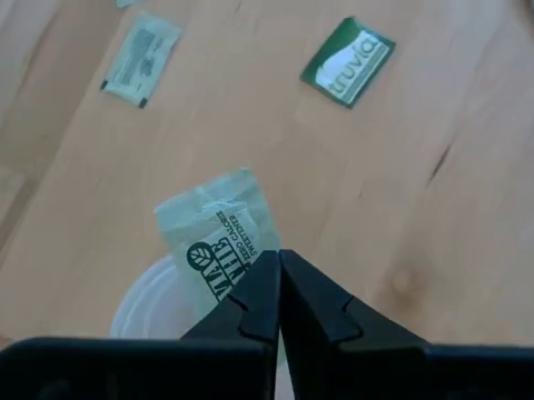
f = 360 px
need width of the small packet at (352, 57)
[cm] Write numbers in words. four centimetres
